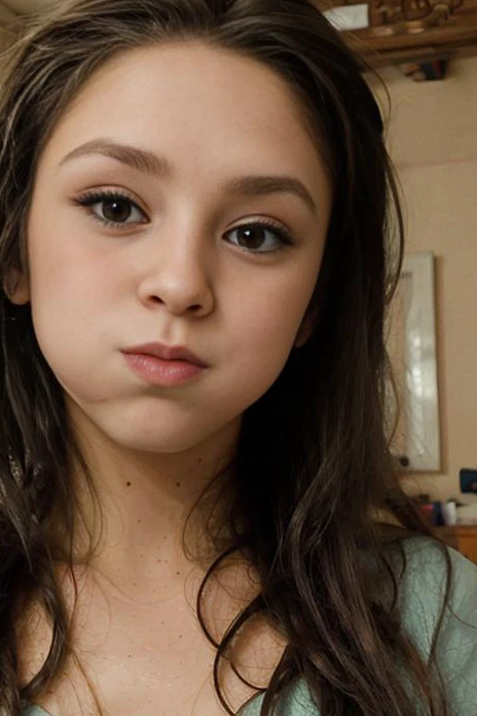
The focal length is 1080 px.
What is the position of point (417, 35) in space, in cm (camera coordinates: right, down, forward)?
(58, -104, 349)

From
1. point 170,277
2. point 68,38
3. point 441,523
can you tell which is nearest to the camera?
point 170,277

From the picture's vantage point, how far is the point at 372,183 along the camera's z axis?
86 centimetres

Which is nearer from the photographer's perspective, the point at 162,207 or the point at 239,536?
the point at 162,207

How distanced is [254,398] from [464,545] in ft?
9.67

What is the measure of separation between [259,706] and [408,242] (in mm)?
3305

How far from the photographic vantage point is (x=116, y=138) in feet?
2.28

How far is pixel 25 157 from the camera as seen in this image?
0.80 metres

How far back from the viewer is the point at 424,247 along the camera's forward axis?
399 centimetres

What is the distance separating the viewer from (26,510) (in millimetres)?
830

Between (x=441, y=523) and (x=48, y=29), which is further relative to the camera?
(x=441, y=523)

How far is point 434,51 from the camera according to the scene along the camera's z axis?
3.59m

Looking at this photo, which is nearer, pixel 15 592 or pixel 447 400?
pixel 15 592

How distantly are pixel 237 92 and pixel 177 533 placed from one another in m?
0.32

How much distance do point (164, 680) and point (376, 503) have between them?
0.81 ft

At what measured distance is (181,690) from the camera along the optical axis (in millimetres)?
755

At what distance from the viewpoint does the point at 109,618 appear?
2.59ft

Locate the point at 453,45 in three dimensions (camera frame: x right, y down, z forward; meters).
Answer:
(0.71, -1.03, 3.59)

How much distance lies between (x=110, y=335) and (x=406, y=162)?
11.3 feet

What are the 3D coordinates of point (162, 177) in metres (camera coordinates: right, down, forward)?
(-0.05, -0.11, 0.69)

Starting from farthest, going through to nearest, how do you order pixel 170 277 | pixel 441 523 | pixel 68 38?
pixel 441 523, pixel 68 38, pixel 170 277

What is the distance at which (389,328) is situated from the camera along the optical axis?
120cm

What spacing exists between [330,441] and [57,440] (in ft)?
0.72
